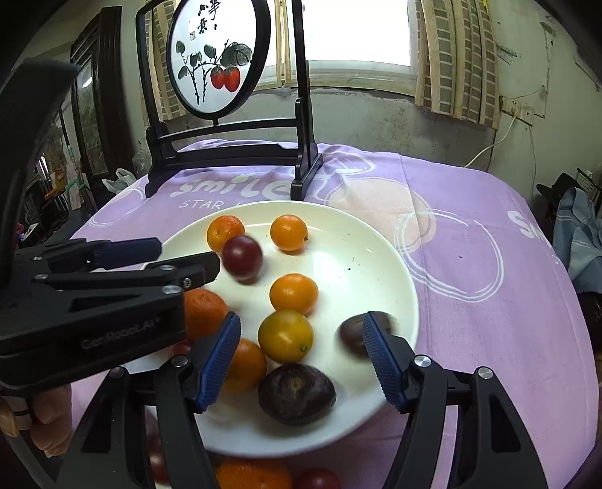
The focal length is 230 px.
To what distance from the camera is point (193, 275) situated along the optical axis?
106 mm

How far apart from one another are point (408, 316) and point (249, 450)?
13.8 centimetres

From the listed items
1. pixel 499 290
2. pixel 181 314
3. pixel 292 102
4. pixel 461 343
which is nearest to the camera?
pixel 181 314

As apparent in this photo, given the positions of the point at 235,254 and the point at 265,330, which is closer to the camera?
the point at 265,330

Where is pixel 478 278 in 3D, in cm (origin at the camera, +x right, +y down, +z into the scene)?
(18.7, 2.3, 19.4)

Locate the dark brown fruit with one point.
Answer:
(358, 333)

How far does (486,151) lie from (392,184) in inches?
30.37

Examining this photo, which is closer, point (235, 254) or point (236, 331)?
point (236, 331)

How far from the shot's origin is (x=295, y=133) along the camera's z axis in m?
0.927

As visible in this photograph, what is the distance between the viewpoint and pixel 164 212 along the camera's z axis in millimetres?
331

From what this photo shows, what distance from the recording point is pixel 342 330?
0.156 meters

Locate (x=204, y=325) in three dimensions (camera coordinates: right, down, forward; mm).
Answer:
(-69, 49, 148)

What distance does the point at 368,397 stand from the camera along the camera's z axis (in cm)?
11.8

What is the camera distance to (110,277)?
0.066m

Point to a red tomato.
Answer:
(318, 480)

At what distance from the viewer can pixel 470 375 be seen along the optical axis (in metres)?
0.066

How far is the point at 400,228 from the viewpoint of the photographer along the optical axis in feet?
0.842

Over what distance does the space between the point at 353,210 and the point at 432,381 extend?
255 millimetres

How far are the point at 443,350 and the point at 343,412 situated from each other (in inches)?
3.88
